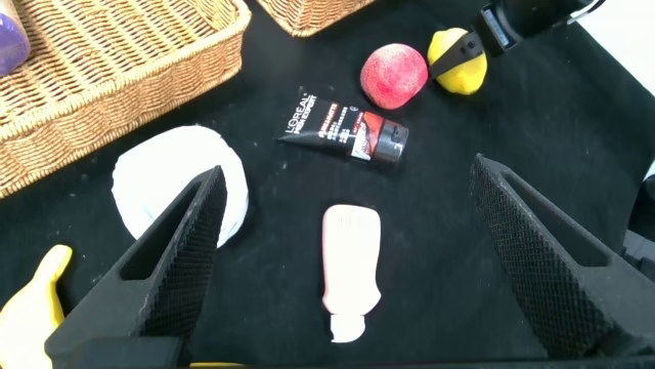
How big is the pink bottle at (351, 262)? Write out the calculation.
Physical size ≈ 11.2 cm
Edge pixels: (351, 206), (351, 340)
Size in pixels = 340 - 206 = 134 px
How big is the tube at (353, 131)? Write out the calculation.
Physical size ≈ 12.2 cm
Edge pixels: (290, 115), (404, 145)
Size in pixels = sqrt((404 - 290)^2 + (145 - 115)^2) = 118 px
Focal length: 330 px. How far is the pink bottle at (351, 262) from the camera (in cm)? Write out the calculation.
Depth = focal length * physical size / size in pixels = 330 * 11.2 / 134 = 27.6 cm
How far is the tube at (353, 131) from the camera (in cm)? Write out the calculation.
Depth = focal length * physical size / size in pixels = 330 * 12.2 / 118 = 34.1 cm
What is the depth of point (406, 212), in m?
0.355
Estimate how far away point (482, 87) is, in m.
0.470
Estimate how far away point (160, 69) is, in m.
0.259
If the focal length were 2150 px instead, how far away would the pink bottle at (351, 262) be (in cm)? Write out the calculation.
Depth = focal length * physical size / size in pixels = 2150 * 11.2 / 134 = 179.7 cm
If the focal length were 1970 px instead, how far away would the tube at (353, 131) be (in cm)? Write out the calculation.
Depth = focal length * physical size / size in pixels = 1970 * 12.2 / 118 = 203.7 cm
